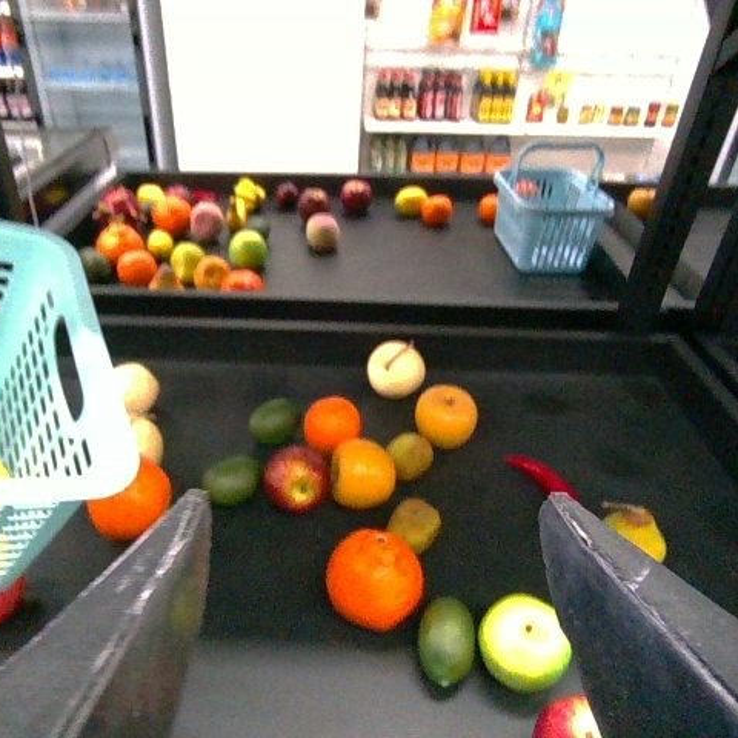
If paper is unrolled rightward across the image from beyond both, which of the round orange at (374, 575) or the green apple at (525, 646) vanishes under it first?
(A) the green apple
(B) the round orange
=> B
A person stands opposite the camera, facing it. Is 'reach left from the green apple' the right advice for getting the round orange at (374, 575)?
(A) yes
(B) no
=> B
